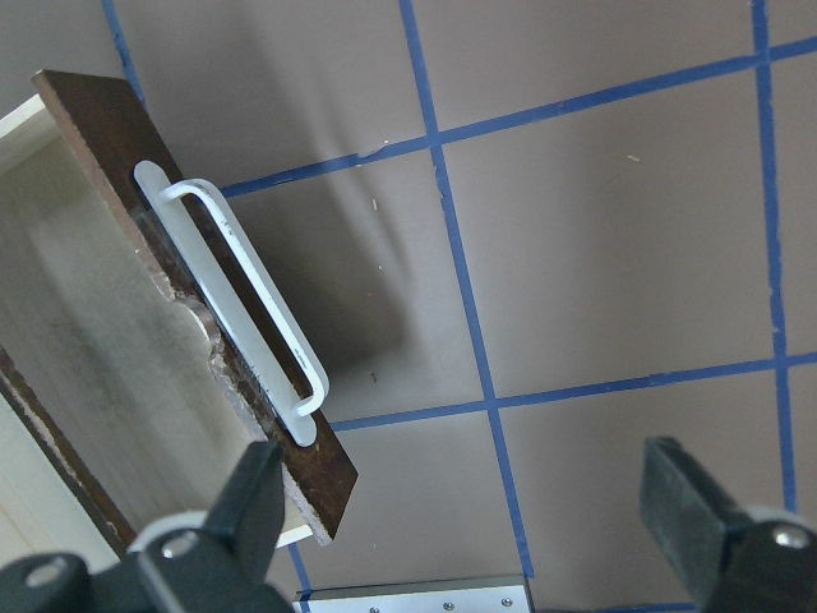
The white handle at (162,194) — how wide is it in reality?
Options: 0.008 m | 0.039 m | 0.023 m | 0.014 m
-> 0.039 m
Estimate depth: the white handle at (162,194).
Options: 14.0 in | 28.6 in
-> 14.0 in
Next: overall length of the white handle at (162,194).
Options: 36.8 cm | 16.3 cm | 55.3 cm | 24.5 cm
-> 16.3 cm
